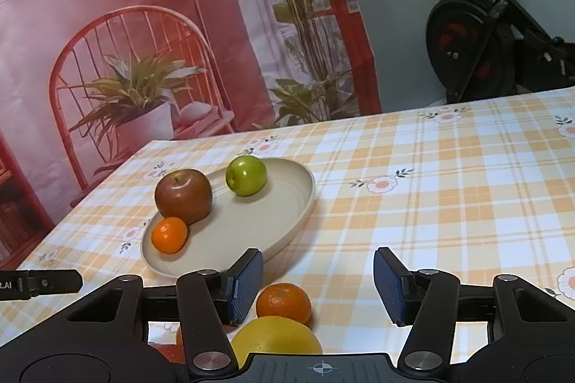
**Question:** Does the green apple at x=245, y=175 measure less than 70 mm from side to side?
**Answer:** yes

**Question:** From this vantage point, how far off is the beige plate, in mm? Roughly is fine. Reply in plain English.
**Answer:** Roughly 357 mm from the viewpoint.

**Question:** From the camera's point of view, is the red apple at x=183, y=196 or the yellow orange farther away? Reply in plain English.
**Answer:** That's the red apple.

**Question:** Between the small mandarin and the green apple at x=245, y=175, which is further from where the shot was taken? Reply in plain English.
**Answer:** the green apple

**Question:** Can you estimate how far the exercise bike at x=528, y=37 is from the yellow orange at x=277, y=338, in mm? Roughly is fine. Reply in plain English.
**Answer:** Around 994 mm.

